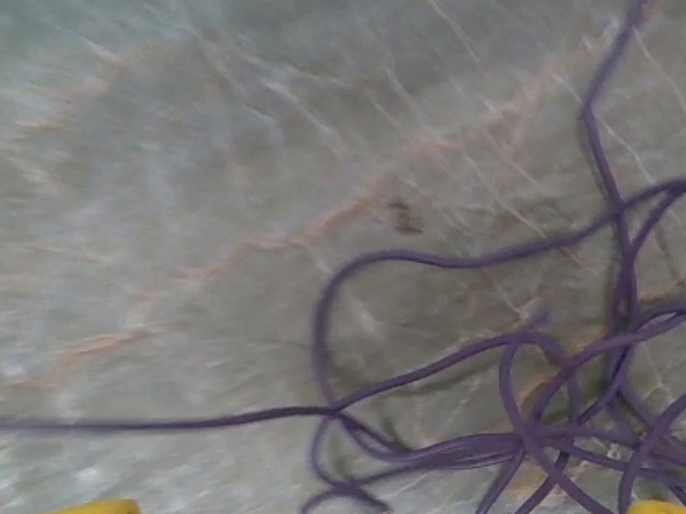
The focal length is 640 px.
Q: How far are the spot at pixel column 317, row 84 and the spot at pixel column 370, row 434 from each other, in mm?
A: Approximately 77 millimeters.
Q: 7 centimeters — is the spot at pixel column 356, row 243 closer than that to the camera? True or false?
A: false
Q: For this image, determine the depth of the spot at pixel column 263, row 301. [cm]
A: Maybe 14.4 centimeters.
